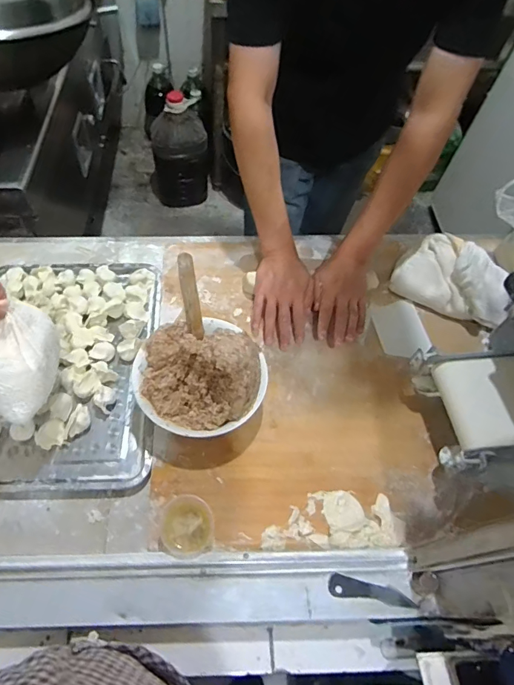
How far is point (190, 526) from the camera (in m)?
0.55
